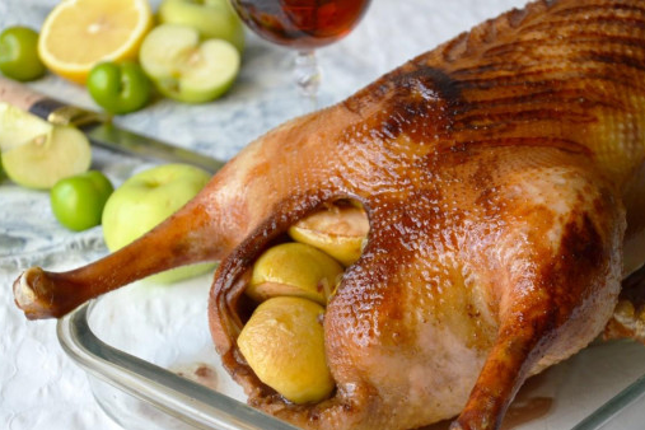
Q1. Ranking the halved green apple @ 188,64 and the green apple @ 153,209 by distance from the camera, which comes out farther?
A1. The halved green apple

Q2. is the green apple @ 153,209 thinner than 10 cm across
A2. Yes

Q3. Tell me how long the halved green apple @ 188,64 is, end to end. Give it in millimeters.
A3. About 68 mm

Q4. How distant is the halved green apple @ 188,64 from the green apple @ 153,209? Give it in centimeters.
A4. About 25.3 cm

